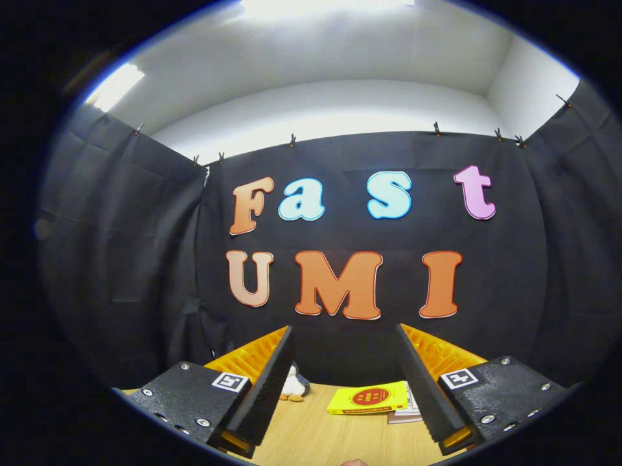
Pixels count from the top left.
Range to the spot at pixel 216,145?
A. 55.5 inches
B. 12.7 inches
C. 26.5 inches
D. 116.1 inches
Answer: A.
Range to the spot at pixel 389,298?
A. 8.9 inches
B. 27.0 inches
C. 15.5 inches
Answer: B.
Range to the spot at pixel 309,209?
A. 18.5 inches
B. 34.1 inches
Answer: B.
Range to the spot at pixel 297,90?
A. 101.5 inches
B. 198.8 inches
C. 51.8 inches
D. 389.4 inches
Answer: C.
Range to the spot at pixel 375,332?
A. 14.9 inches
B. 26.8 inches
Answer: B.
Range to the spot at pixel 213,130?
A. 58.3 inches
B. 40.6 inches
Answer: A.
